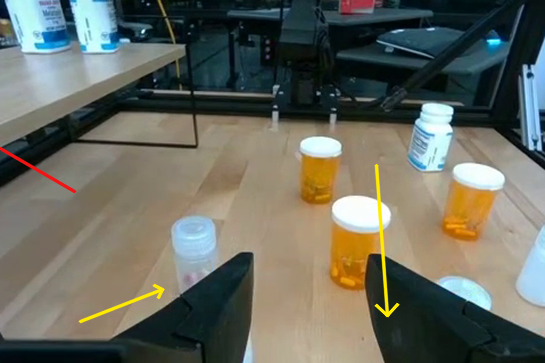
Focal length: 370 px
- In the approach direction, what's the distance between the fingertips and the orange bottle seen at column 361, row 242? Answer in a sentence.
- To be level with the orange bottle seen at column 361, row 242, the gripper must still advance 160 mm.
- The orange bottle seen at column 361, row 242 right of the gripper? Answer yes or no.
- yes
